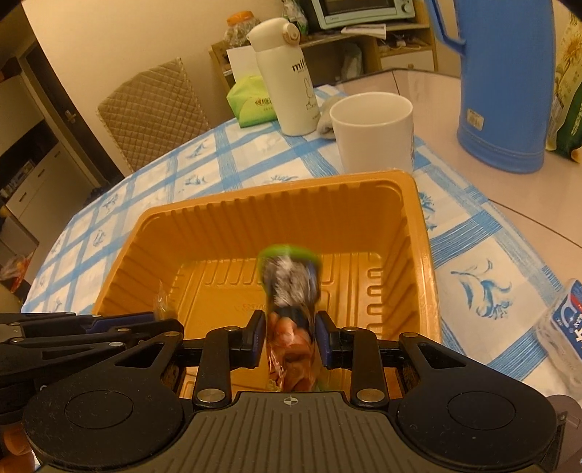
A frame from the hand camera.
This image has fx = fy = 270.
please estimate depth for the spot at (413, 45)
Roughly 82.0 centimetres.
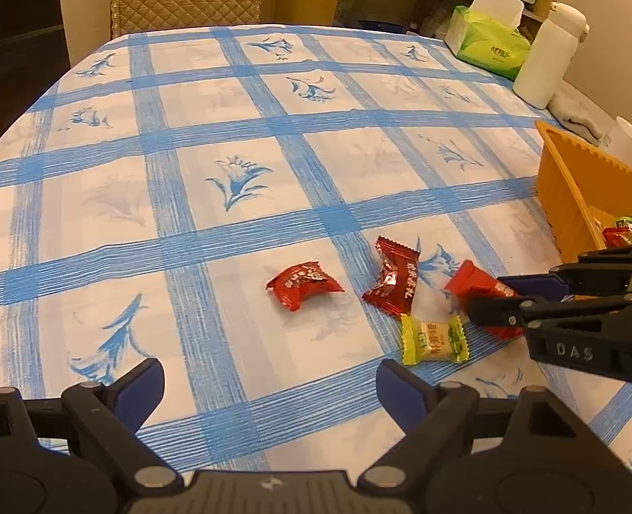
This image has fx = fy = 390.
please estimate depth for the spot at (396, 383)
Roughly 12.0 centimetres.
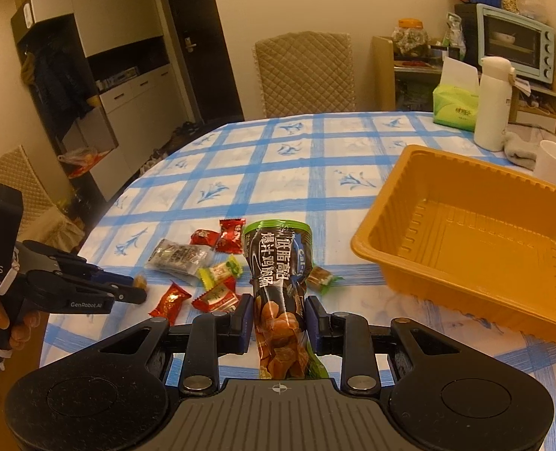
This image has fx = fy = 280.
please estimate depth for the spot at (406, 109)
Roughly 117.3 centimetres.
